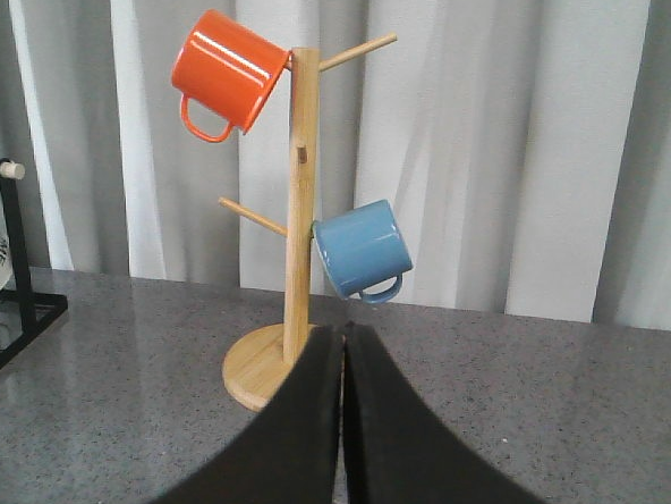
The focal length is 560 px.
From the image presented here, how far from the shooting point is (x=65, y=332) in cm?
57.8

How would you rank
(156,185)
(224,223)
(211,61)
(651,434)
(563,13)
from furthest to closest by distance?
1. (224,223)
2. (156,185)
3. (563,13)
4. (651,434)
5. (211,61)

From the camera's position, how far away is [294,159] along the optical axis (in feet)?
1.458

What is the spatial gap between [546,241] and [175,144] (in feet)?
1.401

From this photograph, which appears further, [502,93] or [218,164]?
[218,164]

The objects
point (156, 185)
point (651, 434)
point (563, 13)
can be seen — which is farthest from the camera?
point (156, 185)

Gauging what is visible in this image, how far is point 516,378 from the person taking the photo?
53.9 centimetres

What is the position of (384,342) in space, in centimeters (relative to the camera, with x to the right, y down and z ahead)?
(5.2, 9.4, 58.7)

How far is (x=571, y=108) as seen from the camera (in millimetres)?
545

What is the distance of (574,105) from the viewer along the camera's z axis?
21.38 inches

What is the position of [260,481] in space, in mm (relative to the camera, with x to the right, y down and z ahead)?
(-9, 27, 66)

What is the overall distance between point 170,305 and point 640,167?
0.527 m

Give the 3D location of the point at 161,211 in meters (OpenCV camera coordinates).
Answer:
(-0.202, -0.047, 0.652)

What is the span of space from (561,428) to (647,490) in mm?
76

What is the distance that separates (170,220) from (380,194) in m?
0.252

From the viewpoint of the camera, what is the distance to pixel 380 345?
0.355 feet

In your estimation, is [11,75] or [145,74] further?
[11,75]

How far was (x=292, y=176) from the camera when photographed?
45.3 cm

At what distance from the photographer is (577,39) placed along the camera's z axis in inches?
20.42

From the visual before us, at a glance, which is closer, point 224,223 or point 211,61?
point 211,61

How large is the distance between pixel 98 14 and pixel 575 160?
0.529 metres

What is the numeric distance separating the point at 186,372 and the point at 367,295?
0.183m

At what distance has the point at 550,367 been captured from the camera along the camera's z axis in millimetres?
559
